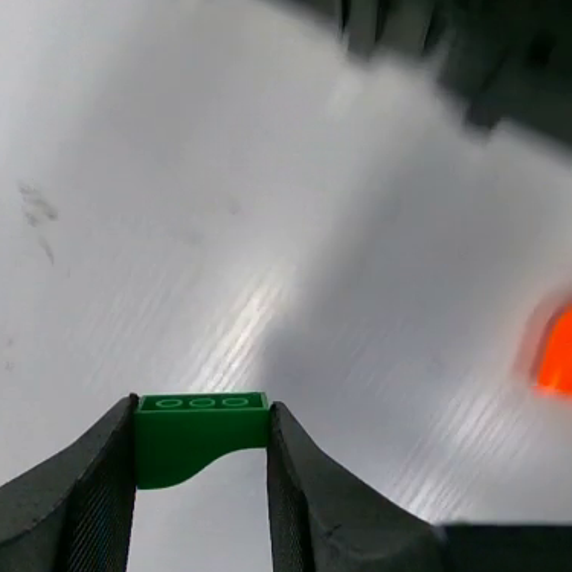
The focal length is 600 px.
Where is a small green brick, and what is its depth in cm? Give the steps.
Pixel: (200, 437)
Endpoints: (200, 393), (203, 468)
Span in pixels = √((203 − 200)² + (468 − 393)²) = 75 px
Actual span ≈ 1.7 cm
Distance = focal length × actual span / span in pixels = 600 × 1.7 / 75 = 13.6 cm
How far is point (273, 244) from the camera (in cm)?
28.1
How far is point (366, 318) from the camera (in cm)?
27.8
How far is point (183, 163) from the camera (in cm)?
28.4
